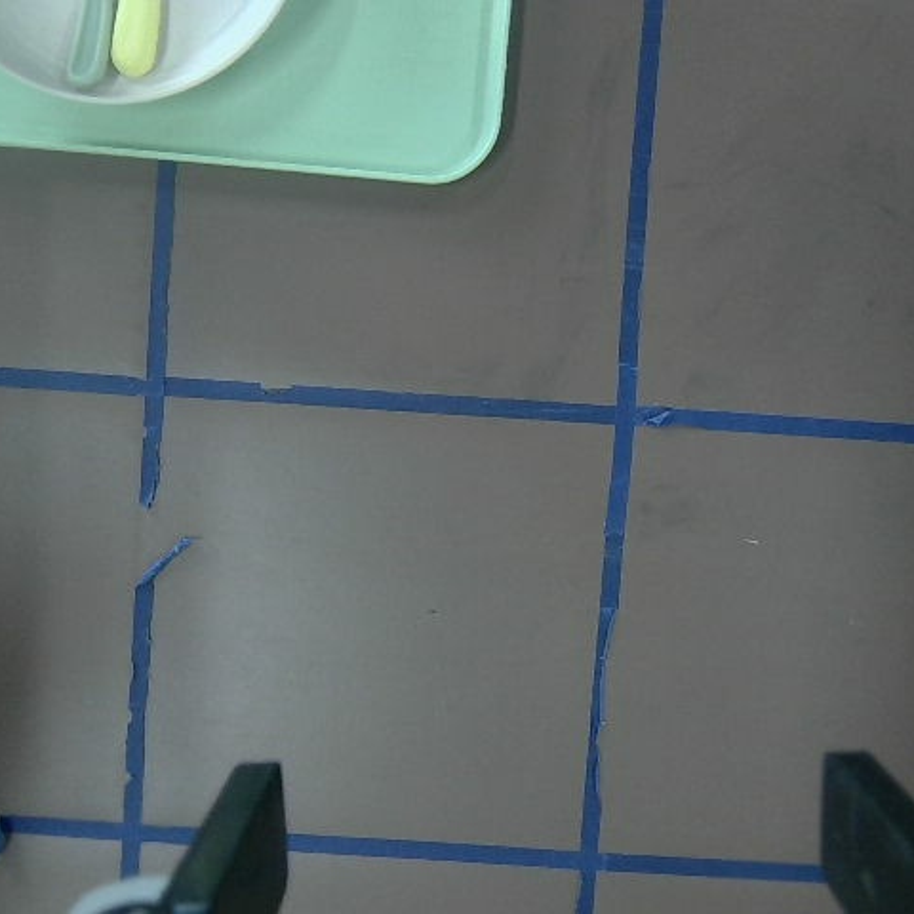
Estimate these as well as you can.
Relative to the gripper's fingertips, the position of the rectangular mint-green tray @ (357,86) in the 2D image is higher.
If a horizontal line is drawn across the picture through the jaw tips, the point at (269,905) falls below it.
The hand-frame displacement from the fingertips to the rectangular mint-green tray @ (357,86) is 7.8 cm left, 21.6 cm up and 31.1 cm forward.
